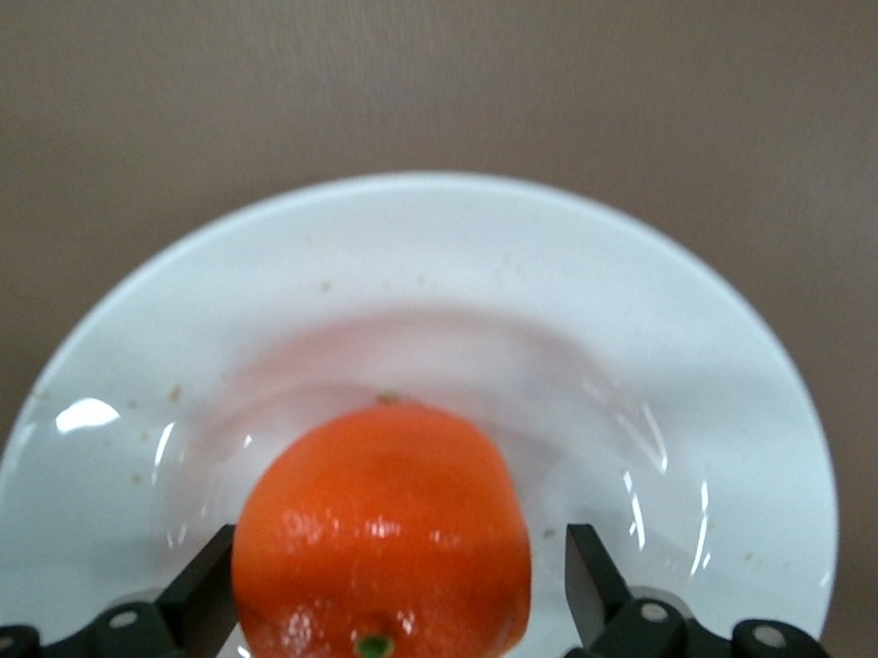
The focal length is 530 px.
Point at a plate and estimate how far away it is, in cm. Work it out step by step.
Pixel: (714, 411)
Opposite edges: (27, 398), (823, 429)
Apparent size = √((823 − 27)² + (429 − 398)²) = 797 px
True size ≈ 21.2 cm
Distance from the camera = focal length × true size ÷ apparent size = 530 × 21.2 ÷ 797 = 14.1 cm
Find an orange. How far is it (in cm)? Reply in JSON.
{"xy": [382, 529], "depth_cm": 11.1}
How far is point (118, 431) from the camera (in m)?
0.14
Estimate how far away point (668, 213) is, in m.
0.15
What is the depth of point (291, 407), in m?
0.15
